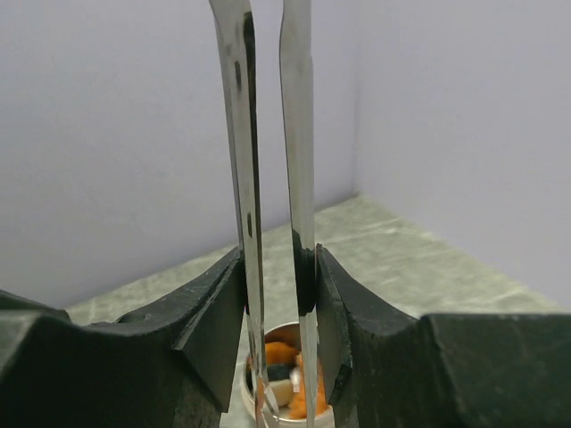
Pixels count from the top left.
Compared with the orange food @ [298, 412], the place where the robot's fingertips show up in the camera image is higher.
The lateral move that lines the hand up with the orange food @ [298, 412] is 1 centimeter right.
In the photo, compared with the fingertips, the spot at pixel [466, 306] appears lower.
